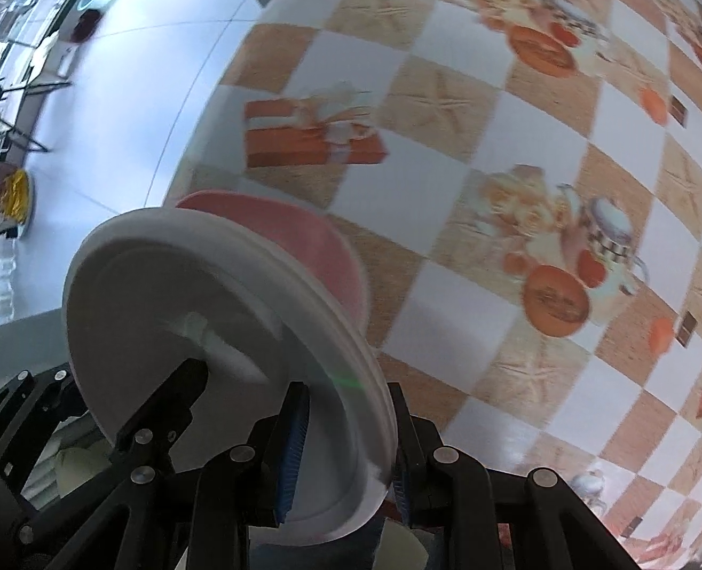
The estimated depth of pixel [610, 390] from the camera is 16.0 centimeters.
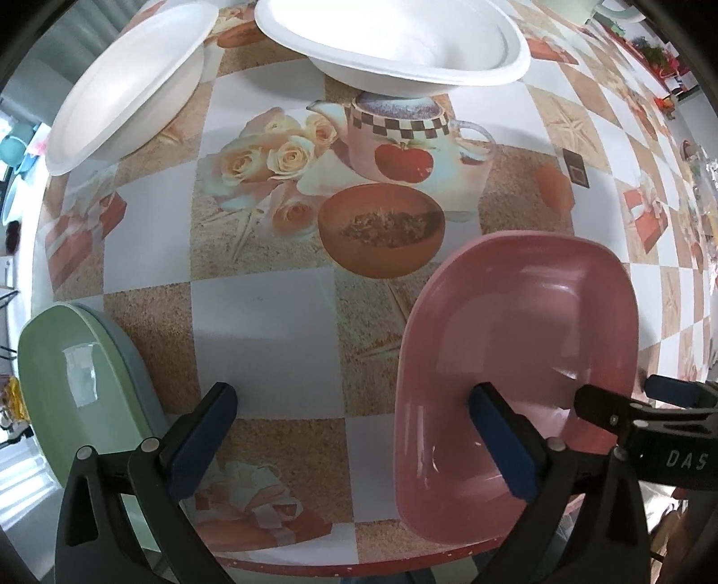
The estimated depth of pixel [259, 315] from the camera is 12.1 centimeters.
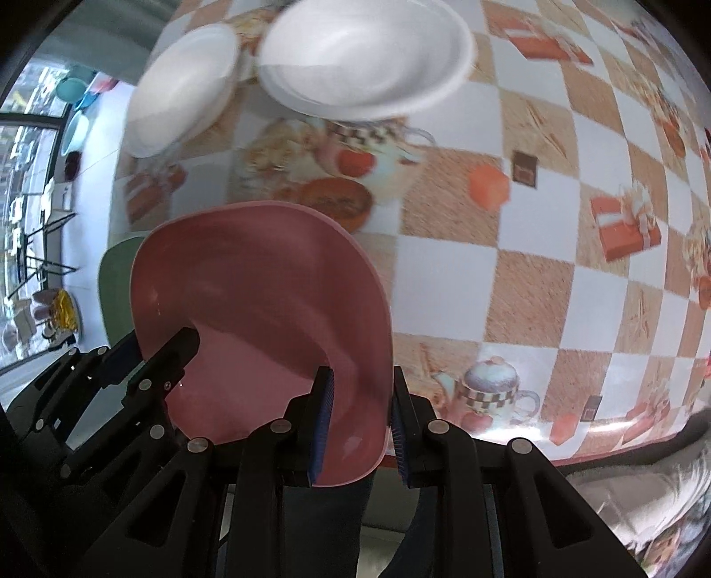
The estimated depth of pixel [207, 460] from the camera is 6.1 centimeters.
